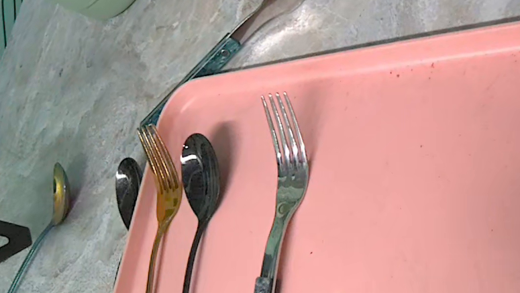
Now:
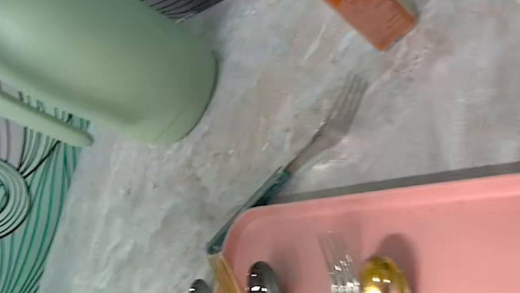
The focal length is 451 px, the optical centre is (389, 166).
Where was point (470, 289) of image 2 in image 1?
[436, 160]
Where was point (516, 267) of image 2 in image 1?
[492, 133]
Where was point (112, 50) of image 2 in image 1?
out of view
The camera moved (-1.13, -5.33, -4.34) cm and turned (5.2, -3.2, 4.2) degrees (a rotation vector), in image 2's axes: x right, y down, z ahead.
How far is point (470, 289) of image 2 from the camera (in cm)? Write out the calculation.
In image 1: (436, 160)
Lens distortion: small, but non-square pixels can throw off triangulation
Depth: about 27.1 cm
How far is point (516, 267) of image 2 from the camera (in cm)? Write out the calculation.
In image 1: (492, 133)
Lens distortion: small, but non-square pixels can throw off triangulation
Depth: about 25.8 cm
